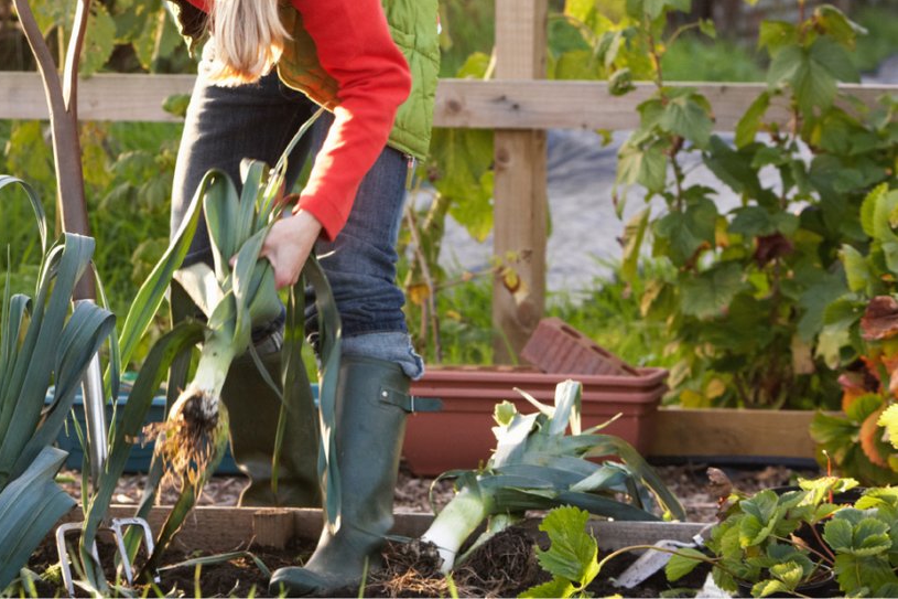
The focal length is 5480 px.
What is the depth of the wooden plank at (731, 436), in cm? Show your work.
Endpoints: (651, 433), (811, 435)
Real size ~ 33.5 cm
Apparent size = sqrt((811 - 651)**2 + (435 - 433)**2) = 160 px
Depth = focal length * real size / apparent size = 5480 * 33.5 / 160 = 1147.4 cm
